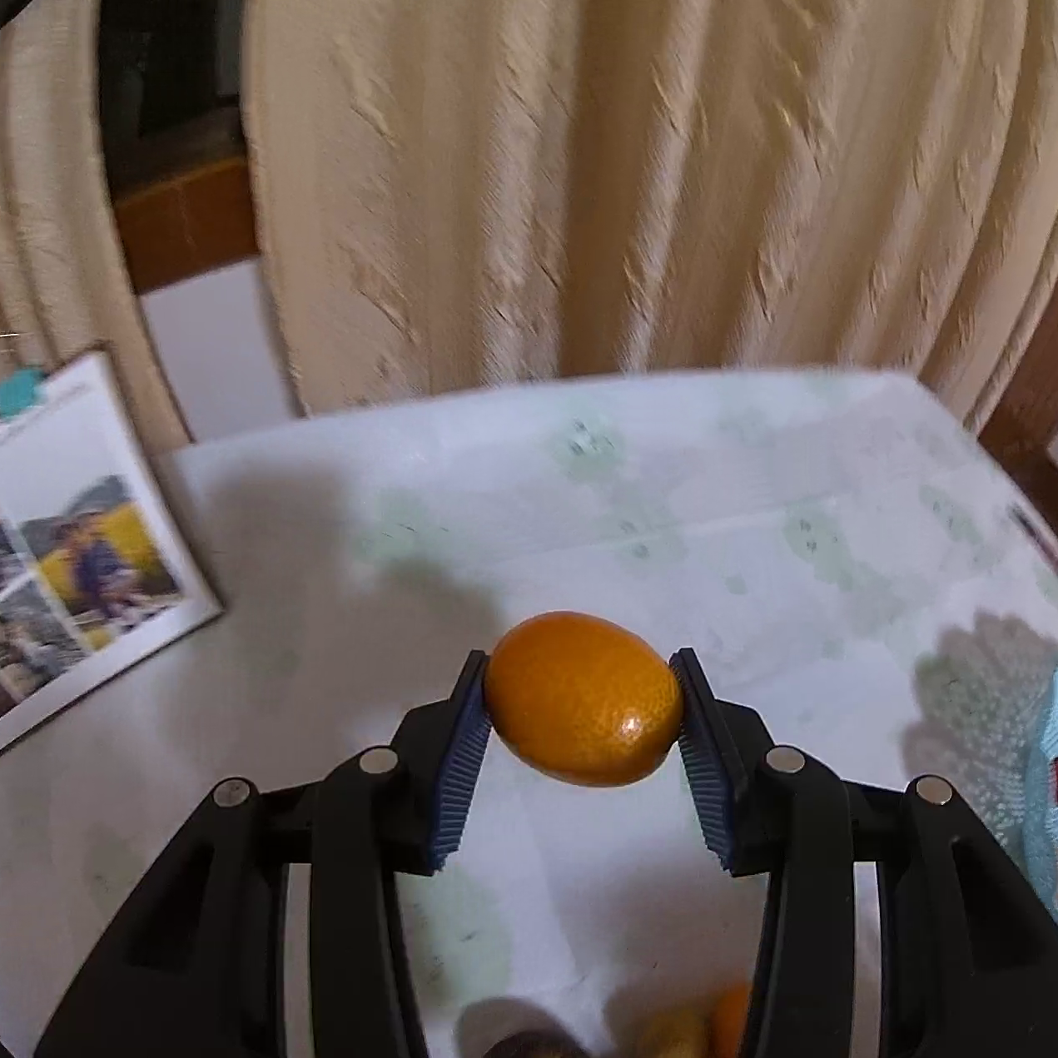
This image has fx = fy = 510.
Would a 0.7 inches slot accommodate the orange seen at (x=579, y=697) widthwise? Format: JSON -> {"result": false}
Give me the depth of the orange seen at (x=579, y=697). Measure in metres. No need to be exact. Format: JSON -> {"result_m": 0.09}
